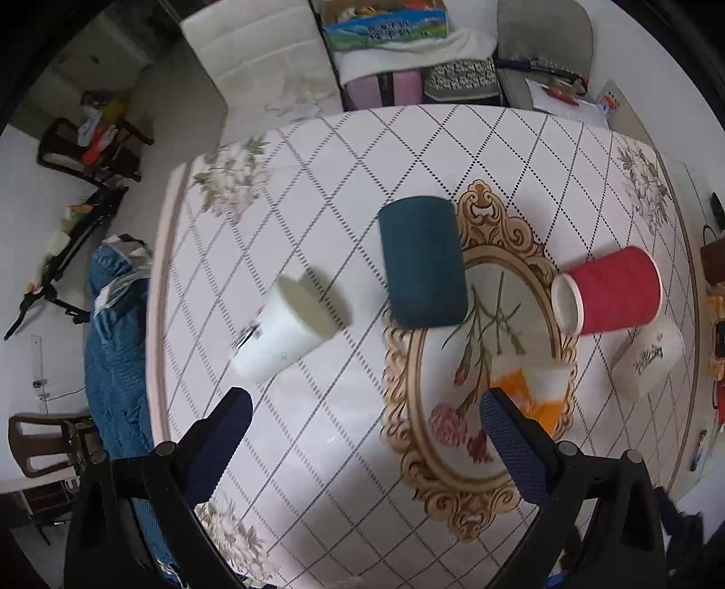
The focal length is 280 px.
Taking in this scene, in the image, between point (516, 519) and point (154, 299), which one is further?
point (154, 299)

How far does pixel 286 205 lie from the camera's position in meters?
0.298

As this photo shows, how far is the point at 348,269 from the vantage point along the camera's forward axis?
27.9 cm

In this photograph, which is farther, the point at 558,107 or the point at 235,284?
the point at 558,107

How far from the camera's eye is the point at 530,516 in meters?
0.216

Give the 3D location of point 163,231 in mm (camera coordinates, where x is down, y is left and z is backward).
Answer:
(-117, 306, -331)

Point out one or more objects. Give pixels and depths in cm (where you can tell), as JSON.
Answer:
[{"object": "white cup", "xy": [281, 335], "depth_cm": 21.7}, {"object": "grey chair", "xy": [543, 41]}, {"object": "white chair", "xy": [263, 54]}, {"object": "red cup", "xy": [609, 297]}, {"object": "blue cloth", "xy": [118, 371]}, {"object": "patterned table", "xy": [316, 453], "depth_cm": 26.6}]

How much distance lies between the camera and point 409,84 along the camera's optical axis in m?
0.630

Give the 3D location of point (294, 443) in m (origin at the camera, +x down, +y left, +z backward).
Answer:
(0.148, 0.076, -0.271)

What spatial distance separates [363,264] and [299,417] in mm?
174

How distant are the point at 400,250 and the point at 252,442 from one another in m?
0.265

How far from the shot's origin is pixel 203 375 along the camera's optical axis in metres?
0.296

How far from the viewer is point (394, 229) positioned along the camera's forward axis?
220 mm

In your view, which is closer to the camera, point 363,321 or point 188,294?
point 363,321

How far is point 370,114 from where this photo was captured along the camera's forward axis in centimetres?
29.5

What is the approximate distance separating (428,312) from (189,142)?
76.53 inches

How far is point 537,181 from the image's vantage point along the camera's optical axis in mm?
256

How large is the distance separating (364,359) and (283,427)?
4.67 inches
